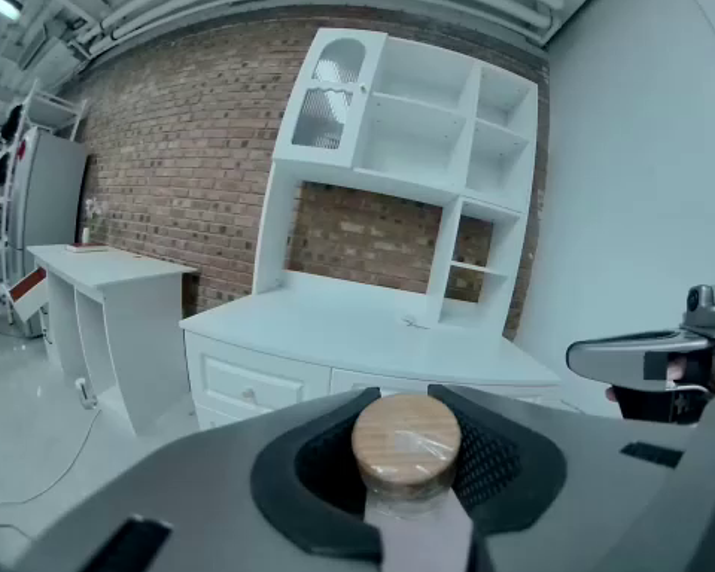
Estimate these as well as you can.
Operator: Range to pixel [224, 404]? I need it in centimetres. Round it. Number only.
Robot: 53
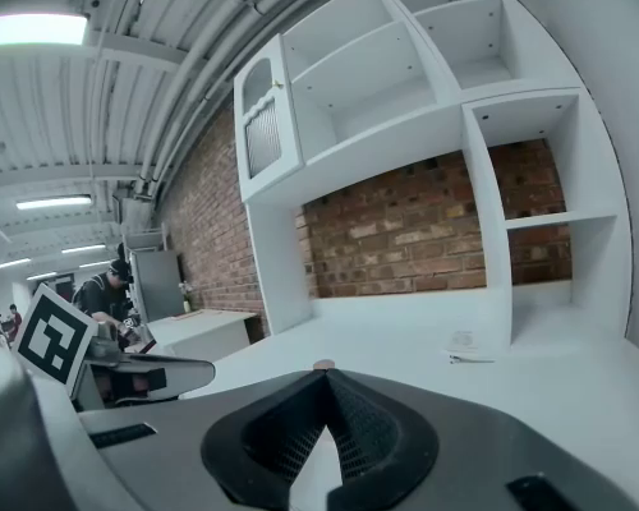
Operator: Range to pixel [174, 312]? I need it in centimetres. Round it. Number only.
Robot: 192
